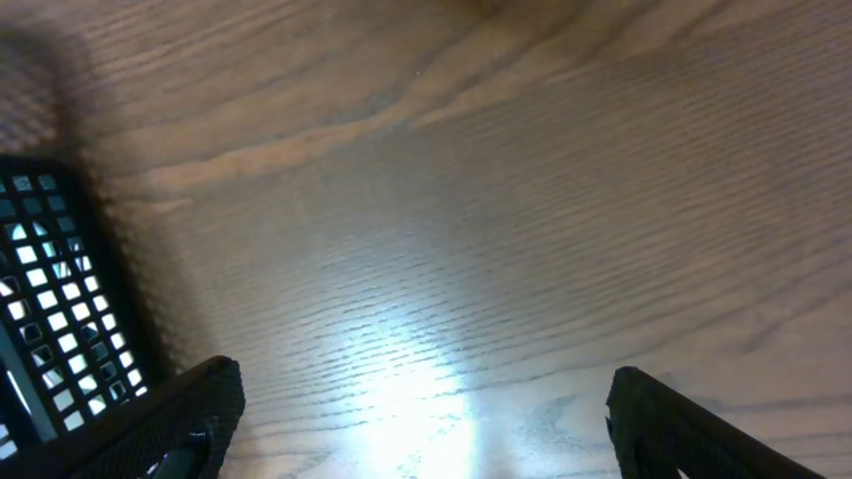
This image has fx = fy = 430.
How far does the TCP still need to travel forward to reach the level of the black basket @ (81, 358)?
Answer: 10.5 centimetres
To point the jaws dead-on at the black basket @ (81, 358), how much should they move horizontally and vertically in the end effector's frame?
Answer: left by 18.0 centimetres, down by 8.1 centimetres
